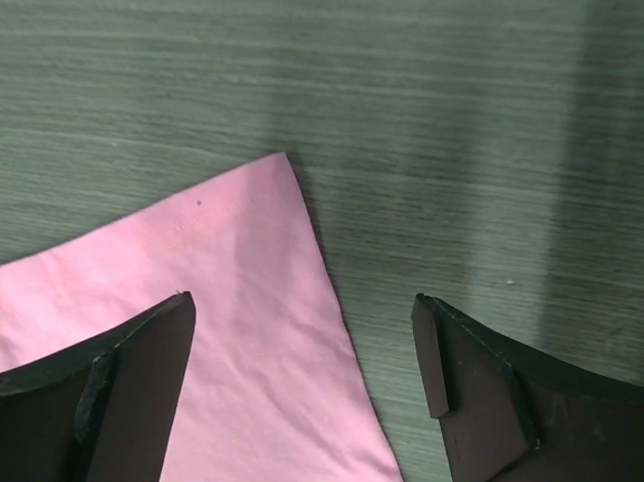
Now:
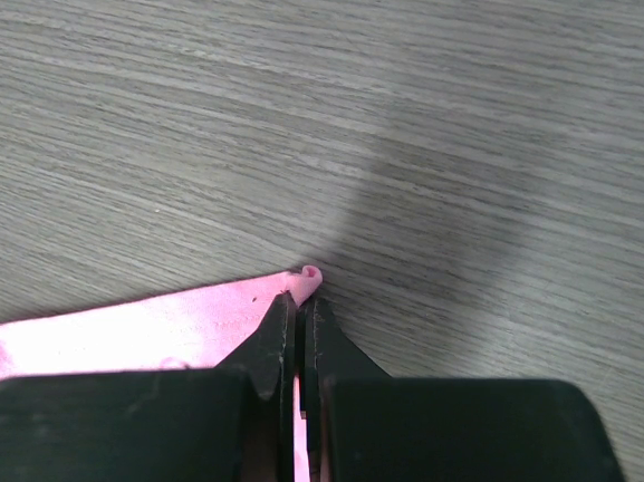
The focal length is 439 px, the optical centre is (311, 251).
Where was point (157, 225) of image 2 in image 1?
[116, 157]
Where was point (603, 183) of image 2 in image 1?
[448, 55]
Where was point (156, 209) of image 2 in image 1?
[113, 143]
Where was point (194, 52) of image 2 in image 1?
[129, 7]
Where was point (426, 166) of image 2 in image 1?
[321, 66]
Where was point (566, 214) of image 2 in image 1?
[427, 83]
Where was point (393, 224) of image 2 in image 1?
[304, 117]
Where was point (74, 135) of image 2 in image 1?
[34, 93]
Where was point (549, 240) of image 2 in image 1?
[420, 105]
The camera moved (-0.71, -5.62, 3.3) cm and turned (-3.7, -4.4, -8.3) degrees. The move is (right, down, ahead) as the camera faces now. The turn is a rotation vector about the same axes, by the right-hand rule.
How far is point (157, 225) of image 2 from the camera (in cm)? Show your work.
Same point in image 1: (116, 157)
Lens distortion: small
Corrected for the turn = (116, 157) rotated by (3.7, 4.4, 8.3) degrees = (169, 106)
Disparity in y = 106 - 225 = -119 px
Pixels from centre = 106 - 251 = -145 px
Depth = (focal length * move down - pixels from centre * move ahead) / disparity = (439 * (-5.62) - (-145) * 3.3) / (-119) = (-2467.18 - (-478.5)) / (-119) = -1988.68 / (-119) = 16.7 cm
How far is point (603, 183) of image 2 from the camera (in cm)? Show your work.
Same point in image 1: (448, 55)
Lens distortion: small
Corrected for the turn = (448, 55) rotated by (3.7, 4.4, 8.3) degrees = (522, 39)
Disparity in y = 39 - 183 = -144 px
Pixels from centre = 39 - 251 = -212 px
Depth = (focal length * move down - pixels from centre * move ahead) / disparity = (439 * (-5.62) - (-212) * 3.3) / (-144) = (-2467.18 - (-699.6)) / (-144) = -1767.58 / (-144) = 12.3 cm
